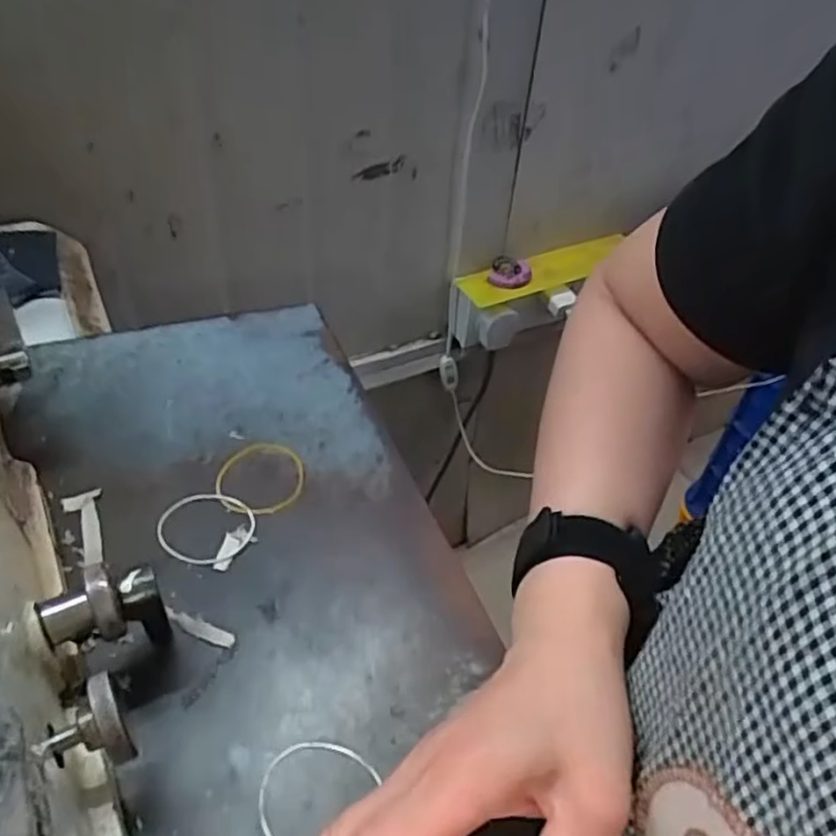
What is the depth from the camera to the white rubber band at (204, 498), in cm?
39.6
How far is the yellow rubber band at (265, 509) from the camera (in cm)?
42.6
